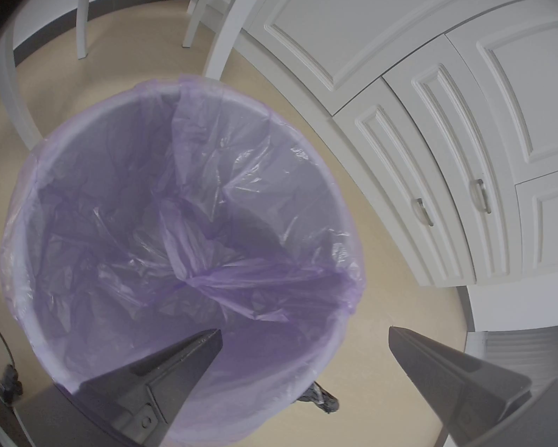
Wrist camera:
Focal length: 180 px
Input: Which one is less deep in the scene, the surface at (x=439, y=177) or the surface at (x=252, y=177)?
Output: The surface at (x=252, y=177)
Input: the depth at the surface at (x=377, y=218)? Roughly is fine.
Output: Approx. 60 cm
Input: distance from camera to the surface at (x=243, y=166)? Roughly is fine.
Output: Approx. 16 cm
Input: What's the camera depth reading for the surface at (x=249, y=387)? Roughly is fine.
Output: Approx. 9 cm
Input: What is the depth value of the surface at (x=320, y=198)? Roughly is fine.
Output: Approx. 16 cm
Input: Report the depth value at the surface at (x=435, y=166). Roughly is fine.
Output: Approx. 37 cm
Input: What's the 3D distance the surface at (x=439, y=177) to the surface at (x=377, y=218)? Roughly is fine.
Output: Approx. 26 cm
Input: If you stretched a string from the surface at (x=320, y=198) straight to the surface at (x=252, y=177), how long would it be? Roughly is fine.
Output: Approx. 6 cm
